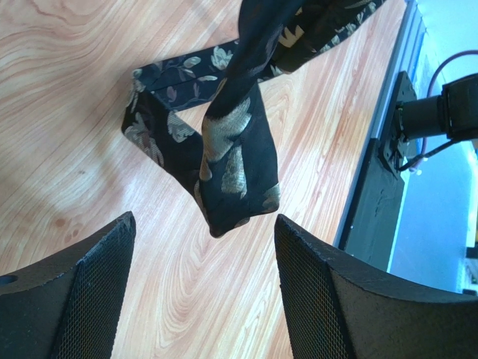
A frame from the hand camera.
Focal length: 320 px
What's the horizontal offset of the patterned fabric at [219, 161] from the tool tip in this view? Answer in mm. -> I'd say 6 mm right.
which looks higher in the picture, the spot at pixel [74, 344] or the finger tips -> The finger tips are higher in the picture.
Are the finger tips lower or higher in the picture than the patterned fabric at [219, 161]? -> The finger tips are lower in the picture.
